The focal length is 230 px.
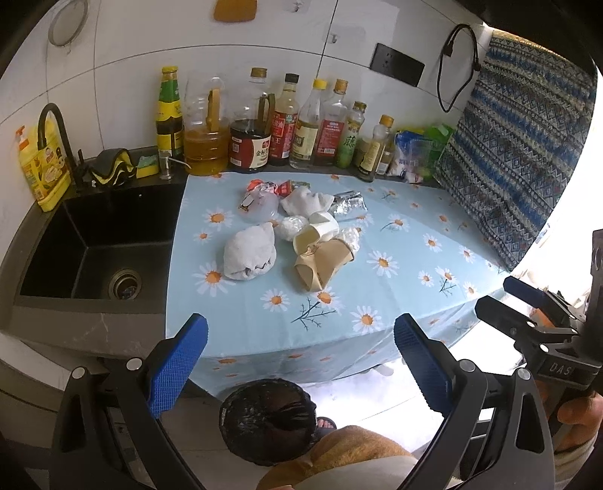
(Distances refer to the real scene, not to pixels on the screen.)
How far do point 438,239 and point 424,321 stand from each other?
240 mm

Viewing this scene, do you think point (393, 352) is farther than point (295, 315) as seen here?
Yes

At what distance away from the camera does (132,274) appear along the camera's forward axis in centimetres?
49.7

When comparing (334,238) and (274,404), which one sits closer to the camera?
(334,238)

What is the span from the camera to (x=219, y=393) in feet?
1.62

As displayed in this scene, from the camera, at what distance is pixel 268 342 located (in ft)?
0.95

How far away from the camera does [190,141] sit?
435mm

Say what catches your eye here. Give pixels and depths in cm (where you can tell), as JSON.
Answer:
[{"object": "foil packet", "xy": [349, 205], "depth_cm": 44.6}, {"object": "black sink", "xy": [102, 241], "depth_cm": 49.6}, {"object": "daisy-print cloth", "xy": [396, 302], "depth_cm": 37.3}, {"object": "white crumpled wad", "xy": [249, 256], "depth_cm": 32.1}, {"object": "brown paper bag", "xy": [324, 266], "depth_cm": 33.5}, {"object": "patterned cloth", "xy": [520, 151]}]

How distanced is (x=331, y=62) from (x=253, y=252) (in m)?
0.51

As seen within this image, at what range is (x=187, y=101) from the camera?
398 millimetres

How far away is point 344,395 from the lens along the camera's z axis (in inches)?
39.85

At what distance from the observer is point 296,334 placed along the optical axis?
30.6cm

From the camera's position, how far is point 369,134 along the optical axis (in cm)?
62.5

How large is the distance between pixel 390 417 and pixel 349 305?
1.08 meters

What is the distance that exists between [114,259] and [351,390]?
117.8cm

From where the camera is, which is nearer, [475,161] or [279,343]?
[279,343]

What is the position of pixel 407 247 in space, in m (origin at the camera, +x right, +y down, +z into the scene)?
(0.229, -0.011, 0.475)

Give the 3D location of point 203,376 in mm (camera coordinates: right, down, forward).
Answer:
(-172, 216, 337)
